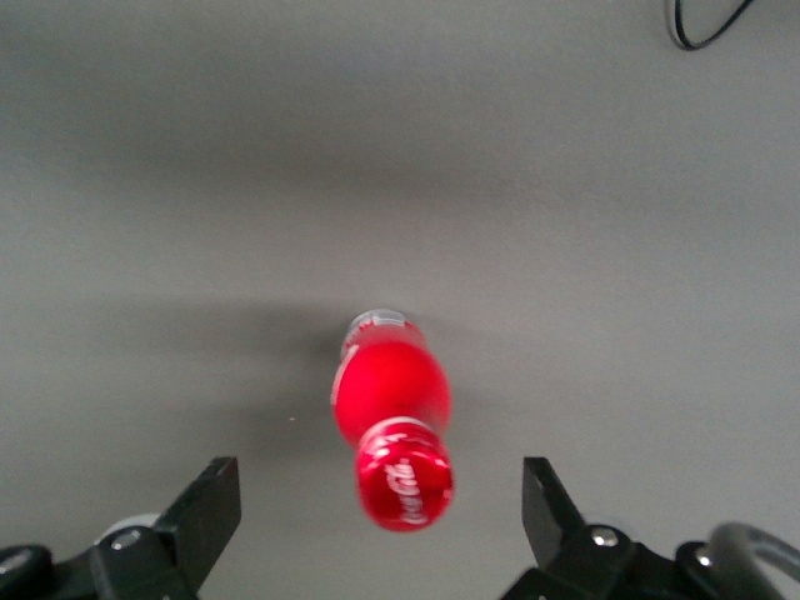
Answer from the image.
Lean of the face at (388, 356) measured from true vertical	16°
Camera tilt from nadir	8°
